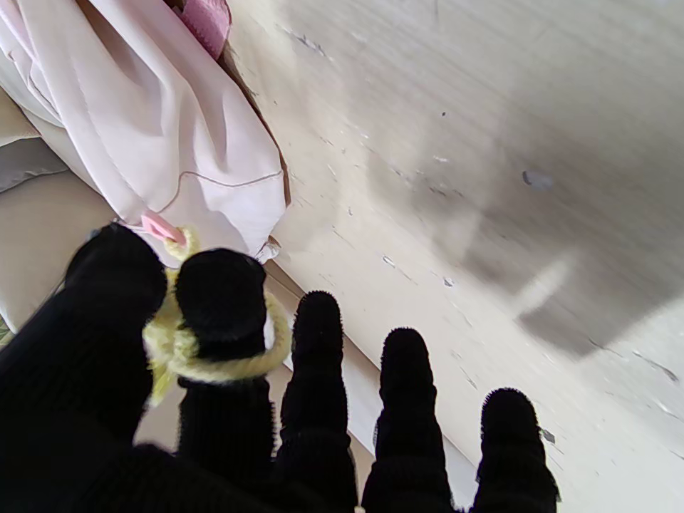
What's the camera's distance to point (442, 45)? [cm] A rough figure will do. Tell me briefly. Maybe 10 cm.
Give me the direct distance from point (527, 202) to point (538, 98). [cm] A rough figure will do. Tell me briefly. Approximately 3 cm.
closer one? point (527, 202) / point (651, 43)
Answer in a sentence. I'd say point (651, 43).
